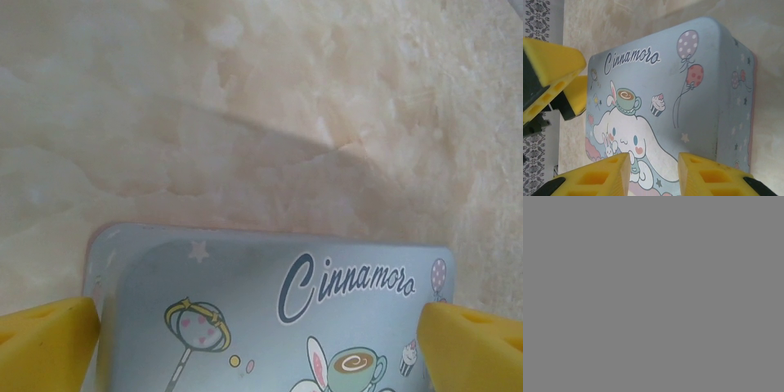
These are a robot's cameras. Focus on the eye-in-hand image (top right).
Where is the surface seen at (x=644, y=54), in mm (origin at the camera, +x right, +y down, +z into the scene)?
(-7, -34, 120)

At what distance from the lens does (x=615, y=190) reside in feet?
0.219

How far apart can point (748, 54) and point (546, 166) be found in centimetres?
75.7

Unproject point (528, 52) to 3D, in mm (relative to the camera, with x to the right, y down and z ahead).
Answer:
(-77, -29, 99)

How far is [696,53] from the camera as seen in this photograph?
0.089m

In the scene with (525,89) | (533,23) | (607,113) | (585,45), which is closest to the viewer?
(525,89)

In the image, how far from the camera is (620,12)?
11.52 inches

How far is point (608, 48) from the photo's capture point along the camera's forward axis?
32.2 centimetres

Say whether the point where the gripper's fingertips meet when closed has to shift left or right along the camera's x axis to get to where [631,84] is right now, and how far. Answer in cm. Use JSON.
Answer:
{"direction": "left", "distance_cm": 1.9}

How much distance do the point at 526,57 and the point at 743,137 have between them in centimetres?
15.6

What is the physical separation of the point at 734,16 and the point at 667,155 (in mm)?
138

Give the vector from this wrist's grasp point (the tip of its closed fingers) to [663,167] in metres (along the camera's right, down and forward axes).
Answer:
(0.006, 0.010, 0.014)

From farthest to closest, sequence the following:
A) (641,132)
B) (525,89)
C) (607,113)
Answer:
(607,113) > (641,132) > (525,89)

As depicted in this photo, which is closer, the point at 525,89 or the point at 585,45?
the point at 525,89

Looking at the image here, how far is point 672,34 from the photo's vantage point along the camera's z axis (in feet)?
0.333

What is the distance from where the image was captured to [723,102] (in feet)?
0.278

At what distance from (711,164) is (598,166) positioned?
52 mm

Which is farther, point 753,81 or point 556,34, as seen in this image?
point 556,34

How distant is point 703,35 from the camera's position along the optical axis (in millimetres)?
86

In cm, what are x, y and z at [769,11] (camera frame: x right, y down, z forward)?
(9.3, -7.1, 12.8)

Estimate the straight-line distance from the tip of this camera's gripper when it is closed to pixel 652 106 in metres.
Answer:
0.037

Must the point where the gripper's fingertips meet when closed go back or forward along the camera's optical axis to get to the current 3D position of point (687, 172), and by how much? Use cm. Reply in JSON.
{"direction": "back", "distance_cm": 2.2}

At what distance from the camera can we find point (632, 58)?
0.431ft

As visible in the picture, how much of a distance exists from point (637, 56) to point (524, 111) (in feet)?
0.281

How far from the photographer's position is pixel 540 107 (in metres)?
0.117

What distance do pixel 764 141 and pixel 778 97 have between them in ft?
0.119

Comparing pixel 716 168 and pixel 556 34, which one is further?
pixel 556 34
